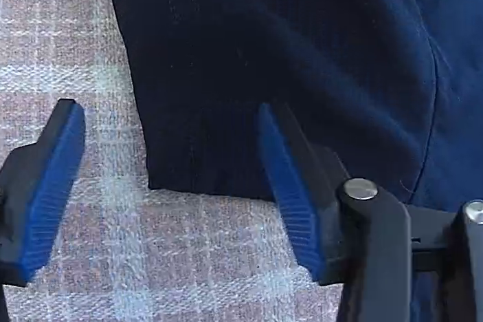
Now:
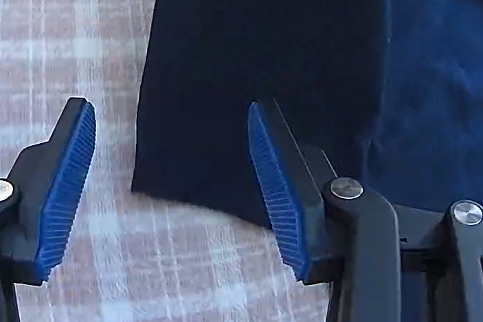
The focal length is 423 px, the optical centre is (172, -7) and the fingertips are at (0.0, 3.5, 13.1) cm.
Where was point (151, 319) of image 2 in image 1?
[175, 314]
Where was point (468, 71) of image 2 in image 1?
out of view
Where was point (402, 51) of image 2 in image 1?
[458, 5]
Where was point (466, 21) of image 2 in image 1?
out of view
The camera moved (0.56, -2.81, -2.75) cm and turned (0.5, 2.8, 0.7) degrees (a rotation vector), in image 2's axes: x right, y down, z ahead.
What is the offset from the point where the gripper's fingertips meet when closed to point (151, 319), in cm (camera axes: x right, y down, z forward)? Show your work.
Match in image 1: (175, 314)
Lens distortion: too large to triangulate
Depth by eye ≈ 13.9 cm
Right of the camera ≈ -0.9 cm
Down from the camera ≈ 13.7 cm
Offset = (right, down, depth) - fingertips = (-0.9, 13.7, 13.9) - (0.0, 3.5, 13.1) = (-0.9, 10.2, 0.8) cm
If I closed now, would that point be between the fingertips? no
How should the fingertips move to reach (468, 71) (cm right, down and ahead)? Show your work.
Match in image 1: out of view, so can't triangulate
Depth by eye ≈ 21.8 cm
Right of the camera ≈ 18.9 cm
Down from the camera ≈ 4.9 cm
Offset = (right, down, depth) - fingertips = (18.9, 4.9, 21.8) - (0.0, 3.5, 13.1) = (18.9, 1.4, 8.7) cm
If I closed now, would that point be between the fingertips? no
